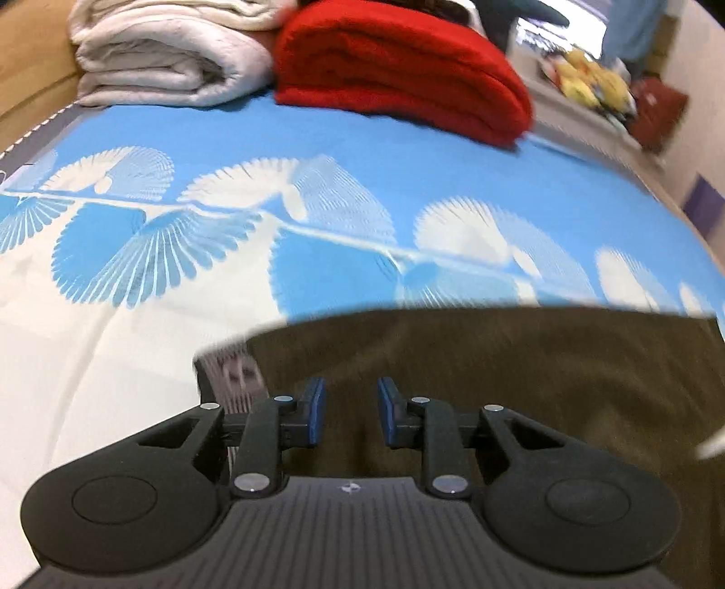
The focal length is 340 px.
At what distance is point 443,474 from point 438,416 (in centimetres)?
3.1

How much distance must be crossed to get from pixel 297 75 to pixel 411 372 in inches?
24.91

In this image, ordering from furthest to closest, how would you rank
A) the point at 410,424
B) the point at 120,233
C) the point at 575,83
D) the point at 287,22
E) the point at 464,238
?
the point at 575,83
the point at 287,22
the point at 464,238
the point at 120,233
the point at 410,424

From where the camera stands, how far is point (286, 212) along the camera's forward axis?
1.233 feet

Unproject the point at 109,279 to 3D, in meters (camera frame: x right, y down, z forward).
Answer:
(-0.246, -0.022, 0.270)

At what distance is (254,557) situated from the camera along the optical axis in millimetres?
39

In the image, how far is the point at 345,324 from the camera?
263 mm

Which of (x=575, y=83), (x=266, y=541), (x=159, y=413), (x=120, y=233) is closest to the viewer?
(x=266, y=541)

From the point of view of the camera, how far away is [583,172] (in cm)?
72.6

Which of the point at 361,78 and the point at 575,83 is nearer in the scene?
the point at 361,78

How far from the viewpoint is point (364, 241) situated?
0.37m

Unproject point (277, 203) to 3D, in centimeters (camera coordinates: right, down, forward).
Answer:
(-9.4, -11.8, 38.6)

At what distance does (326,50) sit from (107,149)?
0.46 meters

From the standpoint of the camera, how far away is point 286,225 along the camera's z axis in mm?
361

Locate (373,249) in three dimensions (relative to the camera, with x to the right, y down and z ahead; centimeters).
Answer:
(2.0, -5.6, 36.2)

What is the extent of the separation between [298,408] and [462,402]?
6.82 inches

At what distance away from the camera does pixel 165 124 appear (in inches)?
20.26

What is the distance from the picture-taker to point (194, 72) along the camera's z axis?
1.714 feet

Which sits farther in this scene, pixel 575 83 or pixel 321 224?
pixel 575 83

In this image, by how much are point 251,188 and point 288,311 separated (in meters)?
0.20

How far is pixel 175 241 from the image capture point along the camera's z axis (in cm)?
31.7

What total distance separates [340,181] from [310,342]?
27.5 cm

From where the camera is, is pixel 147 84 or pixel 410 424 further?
pixel 147 84
